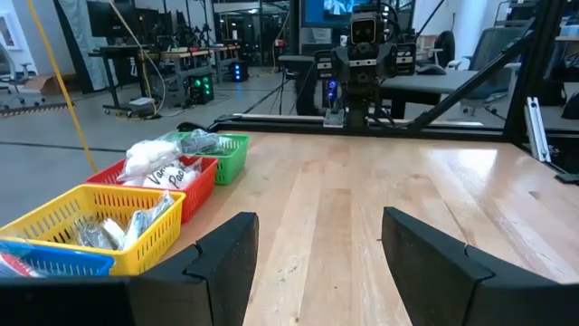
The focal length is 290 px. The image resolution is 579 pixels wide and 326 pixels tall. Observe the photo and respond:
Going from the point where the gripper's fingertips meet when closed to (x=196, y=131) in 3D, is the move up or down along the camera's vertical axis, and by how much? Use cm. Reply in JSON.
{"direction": "up", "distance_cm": 8.4}

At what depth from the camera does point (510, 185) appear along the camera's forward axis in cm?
48.9

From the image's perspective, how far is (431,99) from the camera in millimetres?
1031

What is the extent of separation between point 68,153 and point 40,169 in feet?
1.310

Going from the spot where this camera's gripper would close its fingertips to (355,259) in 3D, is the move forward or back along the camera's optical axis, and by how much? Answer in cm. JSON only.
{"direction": "forward", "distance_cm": 22.6}

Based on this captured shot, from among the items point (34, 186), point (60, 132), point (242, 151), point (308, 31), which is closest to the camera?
point (242, 151)

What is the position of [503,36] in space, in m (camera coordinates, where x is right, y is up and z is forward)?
(2.090, 1.277, 2.865)

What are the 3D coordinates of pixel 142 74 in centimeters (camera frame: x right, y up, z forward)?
(-223.4, 136.4, 435.4)

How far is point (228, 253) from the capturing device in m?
0.071

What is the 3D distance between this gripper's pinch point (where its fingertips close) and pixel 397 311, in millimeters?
218

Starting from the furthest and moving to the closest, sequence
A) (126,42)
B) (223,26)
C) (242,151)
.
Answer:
1. (223,26)
2. (126,42)
3. (242,151)

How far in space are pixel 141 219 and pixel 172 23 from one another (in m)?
5.302

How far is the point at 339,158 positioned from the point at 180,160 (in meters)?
0.309

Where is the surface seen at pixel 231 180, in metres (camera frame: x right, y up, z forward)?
(-0.104, -0.025, 0.504)

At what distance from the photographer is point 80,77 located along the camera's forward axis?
4927 mm

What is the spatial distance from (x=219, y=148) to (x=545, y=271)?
0.475 metres

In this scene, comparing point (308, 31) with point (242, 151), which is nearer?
point (242, 151)

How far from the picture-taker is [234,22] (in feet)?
17.377

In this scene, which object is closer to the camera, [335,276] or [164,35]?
[335,276]

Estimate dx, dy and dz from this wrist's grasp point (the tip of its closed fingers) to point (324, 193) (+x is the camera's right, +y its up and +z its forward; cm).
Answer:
(4.2, -2.5, 36.5)

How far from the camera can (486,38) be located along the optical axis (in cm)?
300.5

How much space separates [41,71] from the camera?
4979 mm

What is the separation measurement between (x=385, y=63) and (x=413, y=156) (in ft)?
0.685

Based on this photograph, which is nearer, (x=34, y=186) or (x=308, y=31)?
(x=308, y=31)

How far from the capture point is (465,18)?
4.412m

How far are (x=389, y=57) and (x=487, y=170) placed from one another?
0.914 feet

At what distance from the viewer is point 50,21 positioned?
4470 millimetres
